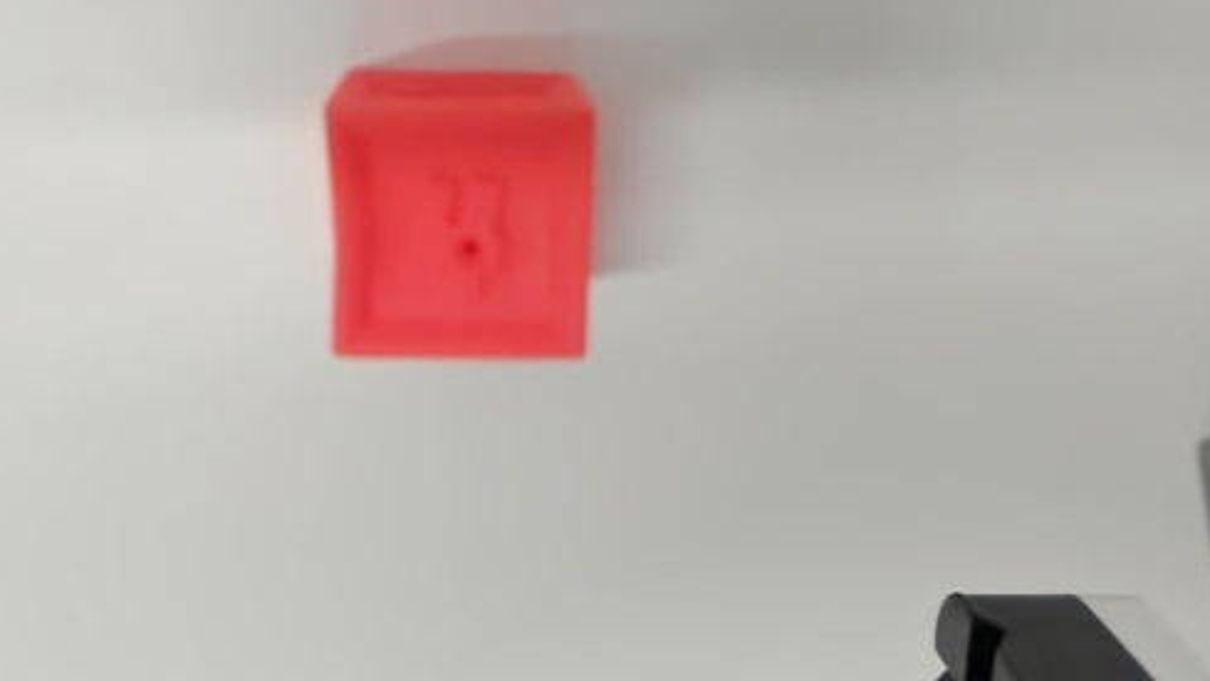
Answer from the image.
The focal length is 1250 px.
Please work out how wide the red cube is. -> Maybe 52mm.
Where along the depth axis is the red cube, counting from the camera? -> The red cube sits about 251mm away.
